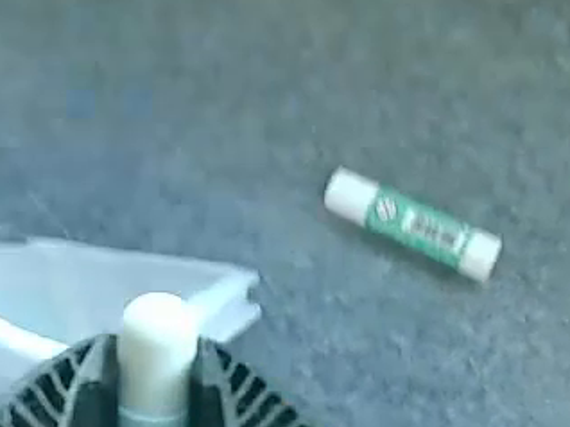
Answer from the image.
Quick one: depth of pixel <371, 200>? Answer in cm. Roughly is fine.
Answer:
approximately 38 centimeters
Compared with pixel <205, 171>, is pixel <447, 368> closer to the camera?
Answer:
yes
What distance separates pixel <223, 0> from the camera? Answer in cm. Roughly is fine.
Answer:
approximately 47 centimeters
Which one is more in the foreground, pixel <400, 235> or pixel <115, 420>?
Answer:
pixel <115, 420>
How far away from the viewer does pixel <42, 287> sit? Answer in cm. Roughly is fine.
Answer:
approximately 40 centimeters
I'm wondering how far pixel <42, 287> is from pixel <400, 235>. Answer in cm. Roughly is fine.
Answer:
approximately 18 centimeters
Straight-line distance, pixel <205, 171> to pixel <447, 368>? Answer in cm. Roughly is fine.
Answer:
approximately 16 centimeters
